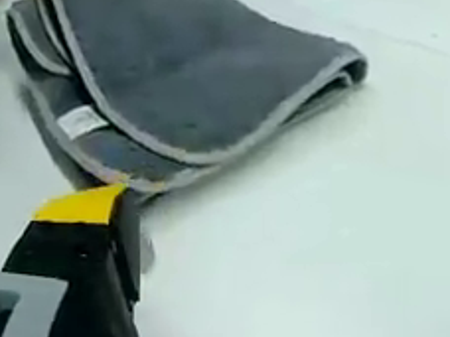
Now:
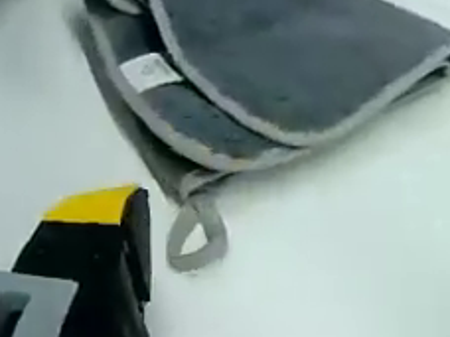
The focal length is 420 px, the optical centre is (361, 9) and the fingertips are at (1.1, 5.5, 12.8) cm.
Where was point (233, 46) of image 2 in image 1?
[149, 87]
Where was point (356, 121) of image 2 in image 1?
[257, 136]
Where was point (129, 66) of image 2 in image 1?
[64, 119]
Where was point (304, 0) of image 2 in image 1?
[214, 39]
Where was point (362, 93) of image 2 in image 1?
[261, 111]
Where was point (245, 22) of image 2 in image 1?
[159, 66]
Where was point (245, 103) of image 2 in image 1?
[159, 134]
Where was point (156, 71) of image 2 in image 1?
[87, 120]
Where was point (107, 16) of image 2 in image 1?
[42, 78]
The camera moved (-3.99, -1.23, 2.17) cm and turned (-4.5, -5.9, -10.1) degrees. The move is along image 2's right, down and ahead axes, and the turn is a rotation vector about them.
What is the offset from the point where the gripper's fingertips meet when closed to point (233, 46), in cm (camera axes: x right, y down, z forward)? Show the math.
Match in image 1: (149, 87)
Lens distortion: too large to triangulate
Depth ≈ 23.2 cm
Right of the camera ≈ -7.3 cm
Down from the camera ≈ 2.1 cm
Offset = (right, down, depth) − fingertips = (-7.3, 2.1, 23.2) − (1.1, 5.5, 12.8) = (-8.4, -3.4, 10.4) cm
Between the fingers? no
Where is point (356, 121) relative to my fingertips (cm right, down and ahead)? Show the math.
Match in image 1: (257, 136)
Lens distortion: too large to triangulate
Depth ≈ 19.9 cm
Right of the camera ≈ -0.3 cm
Down from the camera ≈ 5.5 cm
Offset = (right, down, depth) − fingertips = (-0.3, 5.5, 19.9) − (1.1, 5.5, 12.8) = (-1.4, 0.0, 7.1) cm
Between the fingers? no
